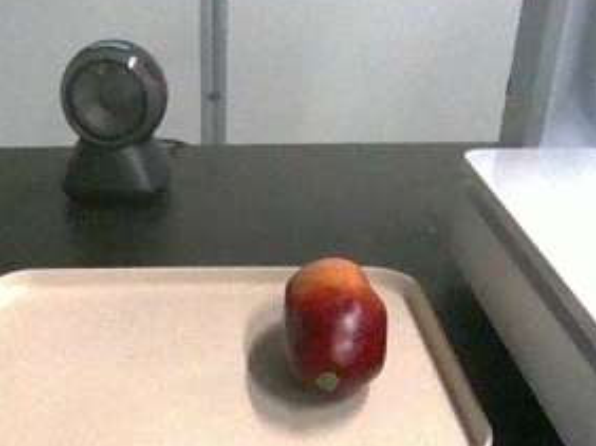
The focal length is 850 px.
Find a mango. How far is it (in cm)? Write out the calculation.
Pixel: (337, 324)
Endpoints: (284, 327), (387, 327)
Span in pixels = 387 - 284 = 103 px
Physical span ≈ 5.7 cm
Distance from the camera = focal length · physical span / span in pixels = 850 · 5.7 / 103 = 47.0 cm
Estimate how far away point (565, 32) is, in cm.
62.5
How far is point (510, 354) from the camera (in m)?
0.490
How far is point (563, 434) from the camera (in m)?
0.415
